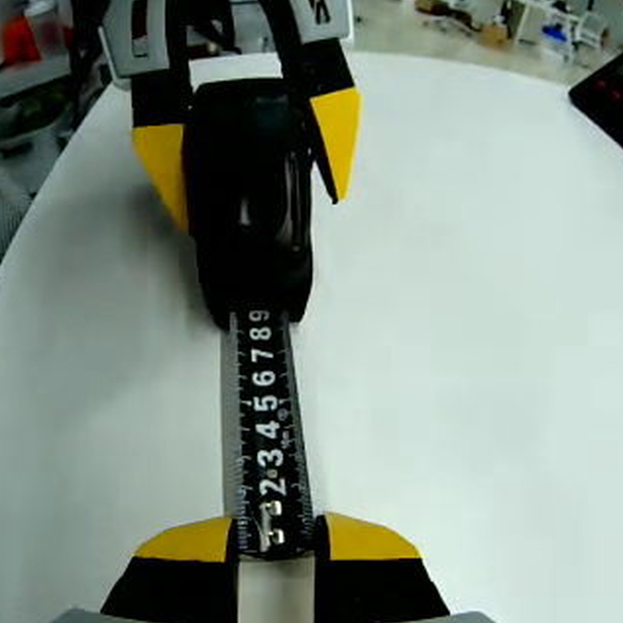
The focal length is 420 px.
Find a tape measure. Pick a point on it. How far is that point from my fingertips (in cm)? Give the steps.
Where the fingertips would meet: pixel (291, 499), depth ~ 12.5 cm
Tape measure: pixel (270, 464), depth ~ 12.6 cm
Ahead = object depth - fingertip depth = 12.6 - 12.5 = 0.1 cm
Right of the fingertips ~ -0.7 cm
Down from the fingertips ~ -1.3 cm
Total distance = sqrt(ahead**2 + right**2 + down**2) = sqrt(0.1**2 + (-0.7)**2 + (-1.3)**2) = 1.5 cm
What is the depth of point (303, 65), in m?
0.144
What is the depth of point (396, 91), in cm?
33.4
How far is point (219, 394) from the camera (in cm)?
15.5
